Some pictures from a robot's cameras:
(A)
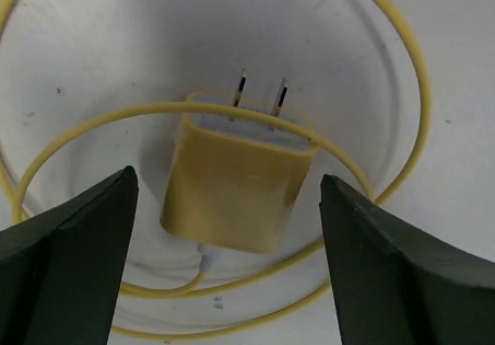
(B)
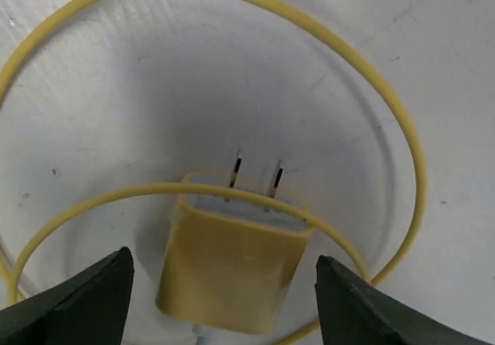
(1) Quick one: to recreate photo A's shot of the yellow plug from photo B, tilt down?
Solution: Yes.
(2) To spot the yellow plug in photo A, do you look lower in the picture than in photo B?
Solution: No.
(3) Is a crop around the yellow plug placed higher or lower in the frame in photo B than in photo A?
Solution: Lower.
